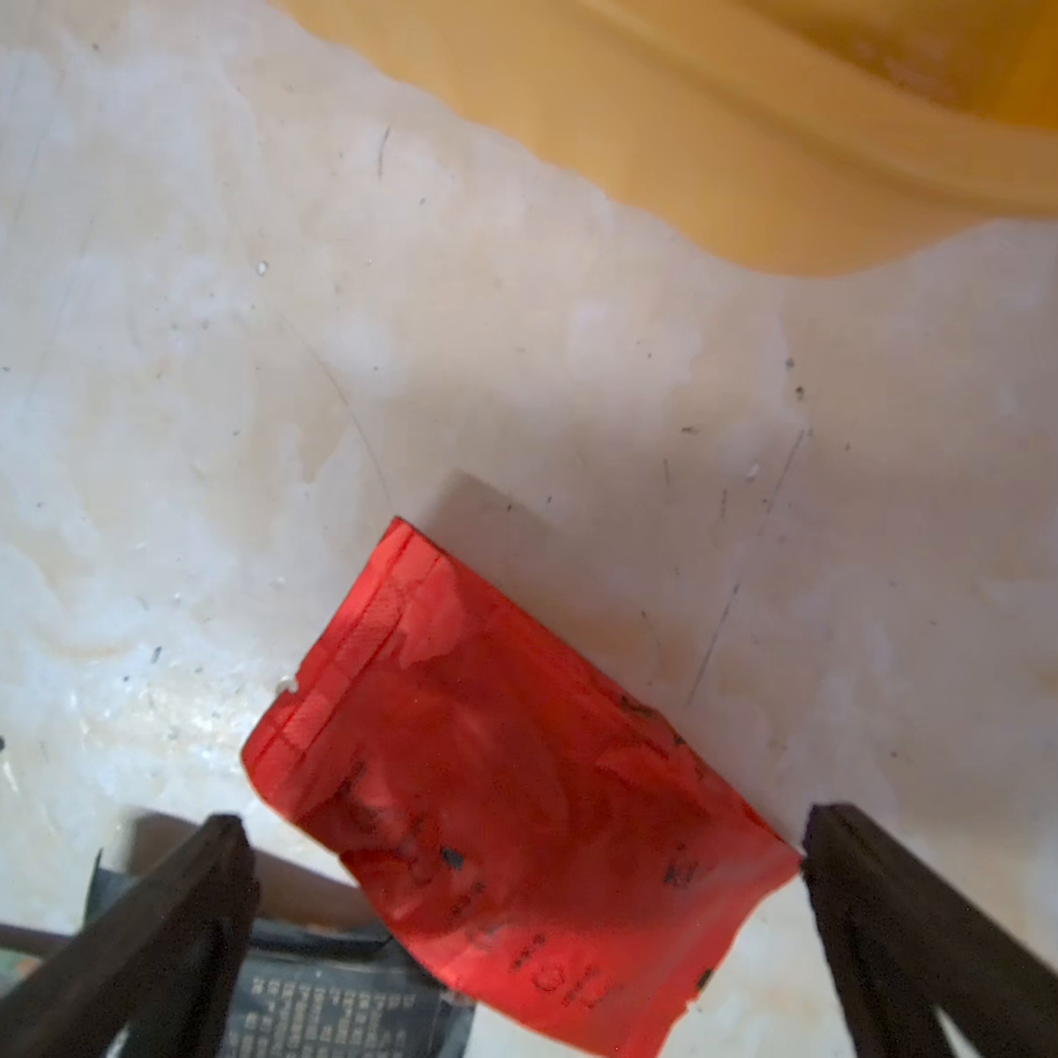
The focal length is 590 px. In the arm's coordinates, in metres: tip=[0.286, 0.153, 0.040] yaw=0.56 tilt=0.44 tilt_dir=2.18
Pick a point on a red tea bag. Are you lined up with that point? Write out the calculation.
Red tea bag: at (563, 865)
Spot straight below the gripper: (527, 837)
Offset right in the picture ≈ 0.006 m
Offset up in the picture ≈ -0.005 m
Picture right, in the arm's axes = (cos(yaw), sin(yaw)) = (cos(0.56), sin(0.56)) = (0.847, 0.531)
Picture up, in the arm's axes = (-sin(yaw), cos(yaw)) = (-0.531, 0.847)
Move = offset right × picture right + offset up × picture up = 0.006 × (0.847, 0.531) + (-0.005) × (-0.531, 0.847) = (0.008, -0.001) m
New position = tip + move = (0.286, 0.153) + (0.008, -0.001) = (0.294, 0.152) m
Distance to move = √(0.008² + (-0.001)²) = 0.008 m
Lined up (within 0.02 m)? 0.008 < 0.02, so yes
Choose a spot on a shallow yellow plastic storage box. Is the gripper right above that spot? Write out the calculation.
Shallow yellow plastic storage box: at (829, 119)
Spot straight below the gripper: (527, 837)
Offset right in the picture ≈ 0.029 m
Offset up in the picture ≈ 0.087 m
Picture right, in the arm's axes = (cos(yaw), sin(yaw)) = (cos(0.56), sin(0.56)) = (0.847, 0.531)
Picture up, in the arm's axes = (-sin(yaw), cos(yaw)) = (-0.531, 0.847)
Move = offset right × picture right + offset up × picture up = 0.029 × (0.847, 0.531) + 0.087 × (-0.531, 0.847) = (-0.022, 0.089) m
New position = tip + move = (0.286, 0.153) + (-0.022, 0.089) = (0.264, 0.242) m
Distance to move = √((-0.022)² + 0.089²) = 0.092 m
Lined up (within 0.02 m)? 0.092 ≥ 0.02, so no
